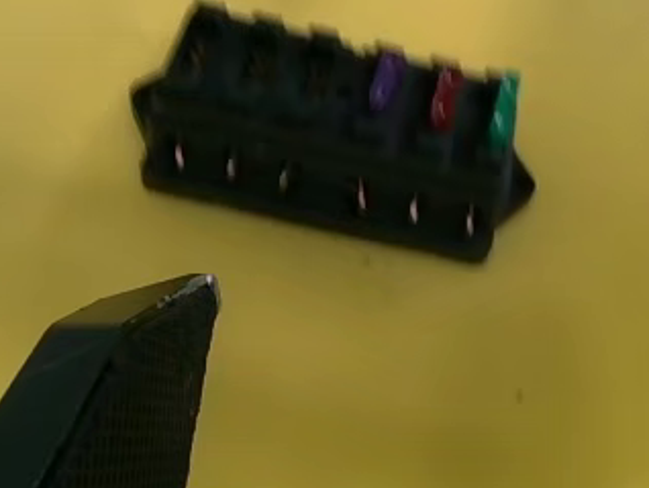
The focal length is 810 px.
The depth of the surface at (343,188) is 0.211 m.
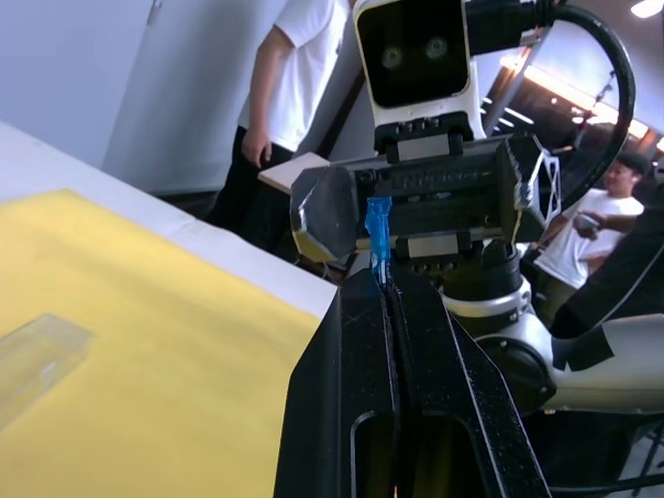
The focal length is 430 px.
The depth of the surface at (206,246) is 0.632 m.
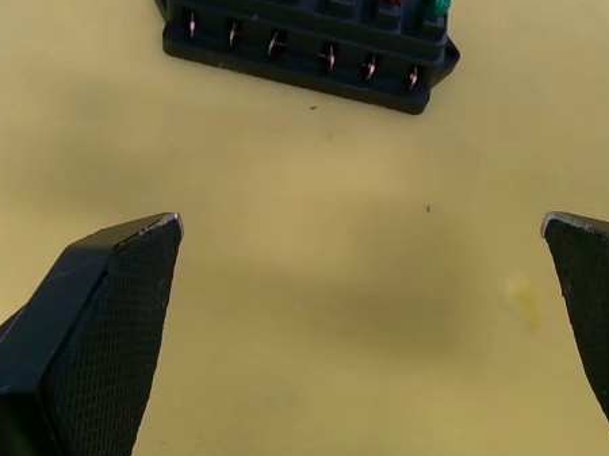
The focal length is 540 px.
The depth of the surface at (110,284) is 0.071 m.
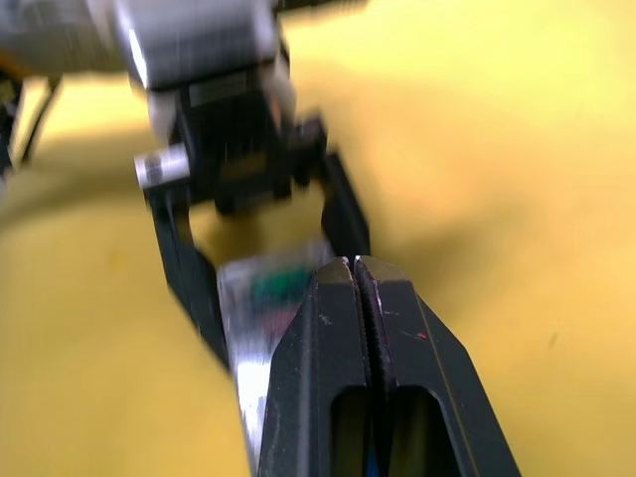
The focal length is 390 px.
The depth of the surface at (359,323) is 0.066 m.
